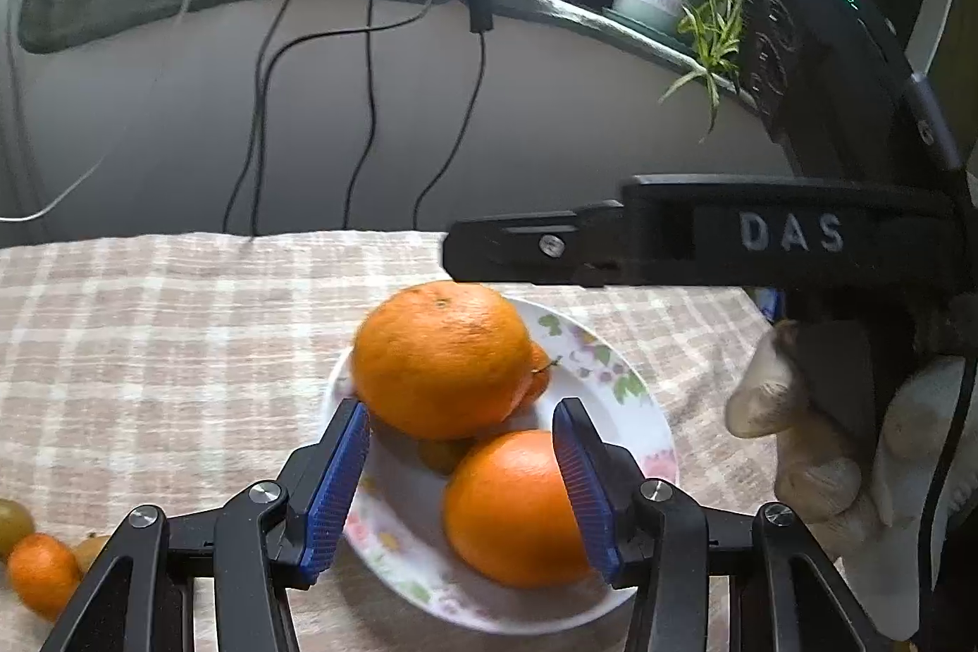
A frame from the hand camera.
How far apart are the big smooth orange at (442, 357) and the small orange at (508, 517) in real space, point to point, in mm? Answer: 60 mm
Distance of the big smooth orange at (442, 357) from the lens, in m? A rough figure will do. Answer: 0.15 m
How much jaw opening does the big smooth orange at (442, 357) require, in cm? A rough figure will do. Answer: 7 cm
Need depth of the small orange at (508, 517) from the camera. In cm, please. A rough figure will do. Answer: 13 cm
